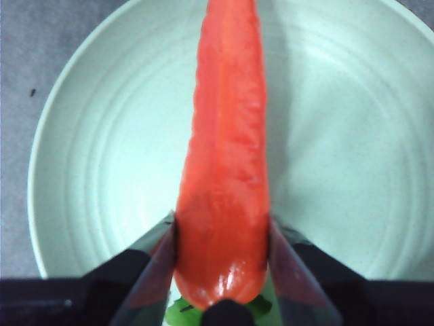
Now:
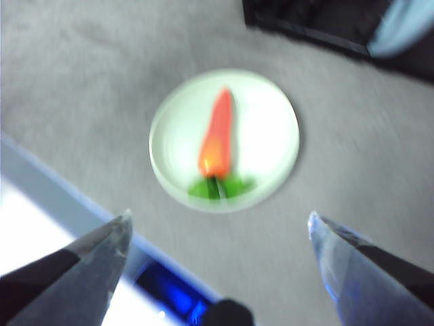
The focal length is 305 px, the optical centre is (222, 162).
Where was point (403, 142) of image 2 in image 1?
out of view
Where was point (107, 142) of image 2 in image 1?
out of view
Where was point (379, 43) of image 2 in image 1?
out of view
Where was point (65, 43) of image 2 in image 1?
out of view
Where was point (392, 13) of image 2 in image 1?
out of view
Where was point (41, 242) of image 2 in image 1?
out of view
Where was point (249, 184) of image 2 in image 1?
out of view
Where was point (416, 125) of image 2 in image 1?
out of view
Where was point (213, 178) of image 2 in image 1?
out of view
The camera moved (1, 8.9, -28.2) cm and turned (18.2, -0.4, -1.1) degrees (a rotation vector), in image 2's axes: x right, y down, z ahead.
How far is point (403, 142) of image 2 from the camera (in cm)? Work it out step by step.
In image 1: out of view, so can't triangulate
Estimated depth ~ 37.7 cm
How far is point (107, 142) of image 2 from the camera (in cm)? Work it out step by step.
In image 1: out of view, so can't triangulate
Estimated depth ~ 45.3 cm
